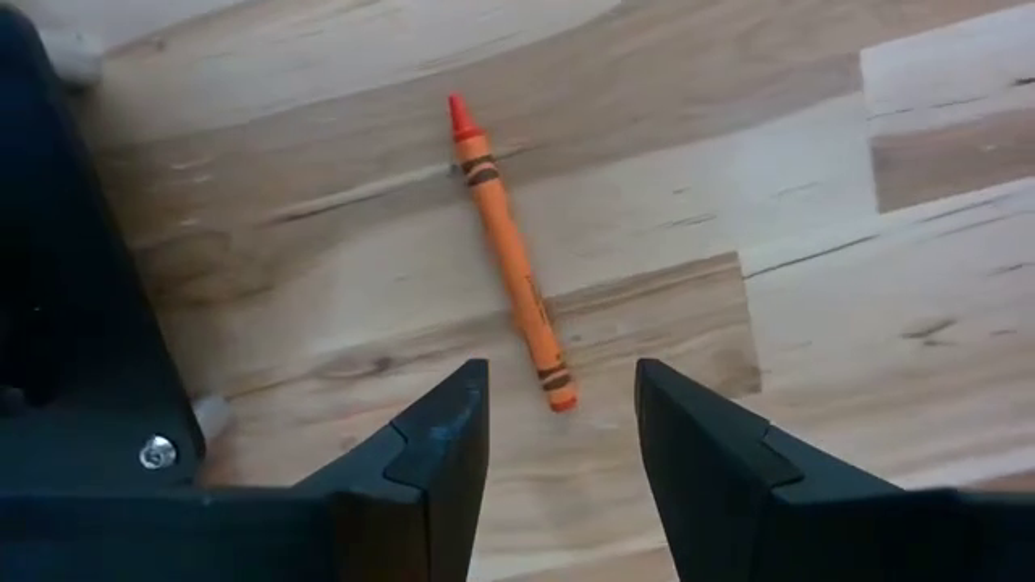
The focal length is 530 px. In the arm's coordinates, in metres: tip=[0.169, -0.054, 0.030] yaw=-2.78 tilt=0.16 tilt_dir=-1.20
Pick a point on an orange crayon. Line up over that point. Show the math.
Orange crayon: at (511, 278)
Where the gripper would land: (557, 335)
Offset right in the image: about -0.013 m
Offset up in the image: about 0.017 m
Image right, in the arm's axes = (cos(yaw), sin(yaw)) = (cos(-2.78), sin(-2.78)) = (-0.935, -0.354)
Image up, in the arm's axes = (-sin(yaw), cos(yaw)) = (0.354, -0.935)
Move = offset right * image right + offset up * image up = -0.013 * (-0.935, -0.354) + 0.017 * (0.354, -0.935) = (0.018, -0.011) m
New position = tip + move = (0.169, -0.054) + (0.018, -0.011) = (0.187, -0.065) m
Length of the move = sqrt(0.018^2 + (-0.011)^2) = 0.021 m
Lined up already (within 0.02 m)? 0.021 >= 0.02, so no
